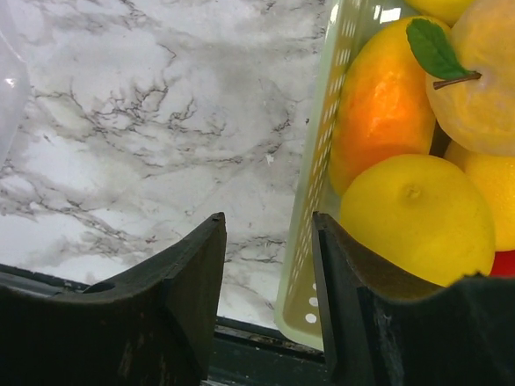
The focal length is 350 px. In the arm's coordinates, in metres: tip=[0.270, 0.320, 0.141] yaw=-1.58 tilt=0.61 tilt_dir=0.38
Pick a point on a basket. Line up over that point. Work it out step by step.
Basket: pixel (321, 140)
Spot straight below the gripper: (293, 189)
Offset right in the picture ~ 0.012 m
Offset up in the picture ~ 0.023 m
Picture right, in the arm's axes = (cos(yaw), sin(yaw)) = (cos(-1.58), sin(-1.58)) = (-0.009, -1.000)
Picture up, in the arm's axes = (-sin(yaw), cos(yaw)) = (1.000, -0.009)
Move = offset right * picture right + offset up * picture up = 0.012 * (-0.009, -1.000) + 0.023 * (1.000, -0.009) = (0.023, -0.012) m
New position = tip + move = (0.270, 0.320) + (0.023, -0.012) = (0.293, 0.308) m
Length of the move = sqrt(0.023**2 + (-0.012)**2) = 0.026 m
Already lined up (within 0.02 m)? 0.026 >= 0.02, so no
